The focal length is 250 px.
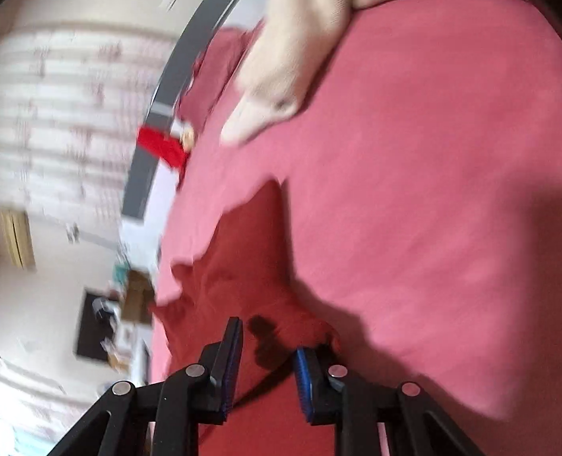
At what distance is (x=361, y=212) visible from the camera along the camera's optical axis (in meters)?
0.101

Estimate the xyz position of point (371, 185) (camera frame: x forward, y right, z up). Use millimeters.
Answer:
(99, 39, 19)

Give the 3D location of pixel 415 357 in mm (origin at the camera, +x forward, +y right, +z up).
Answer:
(63, 46, -41)

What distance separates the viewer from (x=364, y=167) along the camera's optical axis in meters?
0.105

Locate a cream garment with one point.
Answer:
(291,53)

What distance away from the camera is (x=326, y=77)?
0.496ft

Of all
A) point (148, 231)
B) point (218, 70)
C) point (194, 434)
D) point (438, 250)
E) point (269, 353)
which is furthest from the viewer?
point (148, 231)

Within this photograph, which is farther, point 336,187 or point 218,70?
point 218,70

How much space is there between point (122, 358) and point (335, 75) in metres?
2.152

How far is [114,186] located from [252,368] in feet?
6.567

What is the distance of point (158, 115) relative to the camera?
4.502 ft

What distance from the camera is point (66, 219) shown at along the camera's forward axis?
62.48 inches

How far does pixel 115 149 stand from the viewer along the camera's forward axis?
141.2 cm

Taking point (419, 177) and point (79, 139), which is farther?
point (79, 139)

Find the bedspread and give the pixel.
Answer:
(430, 200)

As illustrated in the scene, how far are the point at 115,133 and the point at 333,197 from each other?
6.051 feet

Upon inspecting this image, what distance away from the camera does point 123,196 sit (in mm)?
1627

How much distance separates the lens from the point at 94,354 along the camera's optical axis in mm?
1493

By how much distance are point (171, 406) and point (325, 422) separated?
48 millimetres
